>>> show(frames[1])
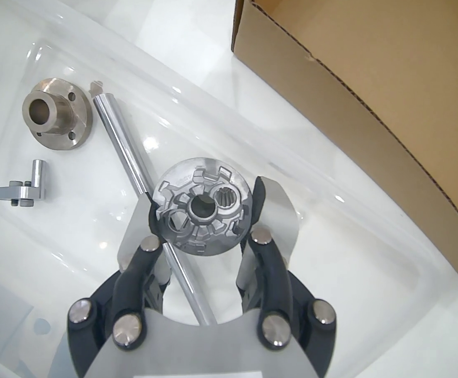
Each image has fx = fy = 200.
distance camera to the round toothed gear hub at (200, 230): 0.106 metres
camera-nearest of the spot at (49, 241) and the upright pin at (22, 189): The upright pin at (22, 189)
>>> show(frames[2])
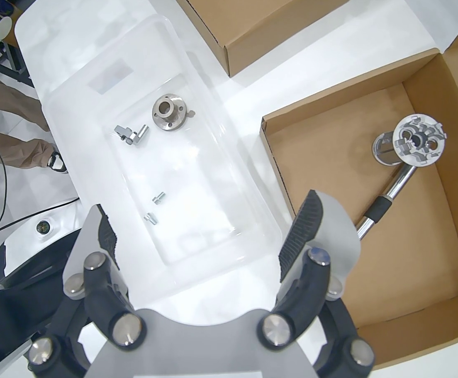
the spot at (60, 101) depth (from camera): 0.320 metres
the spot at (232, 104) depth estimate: 0.299 metres
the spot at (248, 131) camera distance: 0.298 metres
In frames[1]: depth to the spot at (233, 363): 0.053 metres
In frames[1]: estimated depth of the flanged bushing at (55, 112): 0.130 metres
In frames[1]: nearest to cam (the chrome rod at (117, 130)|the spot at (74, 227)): The chrome rod at (117, 130)
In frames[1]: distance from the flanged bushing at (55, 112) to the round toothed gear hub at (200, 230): 0.139 metres
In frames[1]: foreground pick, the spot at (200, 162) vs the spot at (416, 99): The spot at (200, 162)
